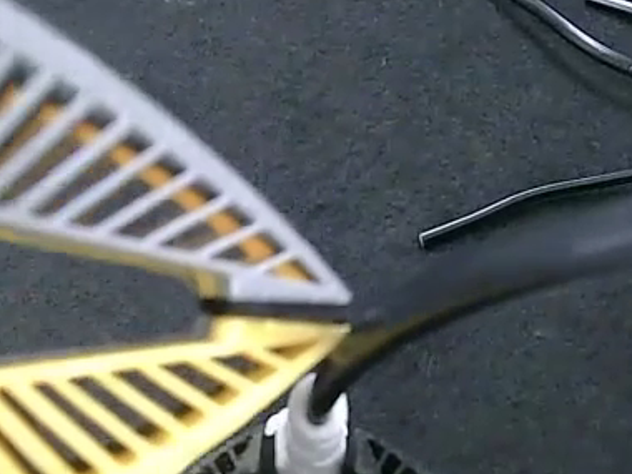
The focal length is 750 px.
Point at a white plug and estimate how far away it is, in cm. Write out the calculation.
Location: (310, 449)
Endpoints: (276, 464), (341, 464)
Apparent span = 341 - 276 = 65 px
True span ≈ 1.1 cm
Distance = focal length * true span / apparent span = 750 * 1.1 / 65 = 12.7 cm
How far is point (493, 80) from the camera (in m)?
0.254
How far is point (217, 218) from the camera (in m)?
0.076
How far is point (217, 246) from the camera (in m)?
0.075
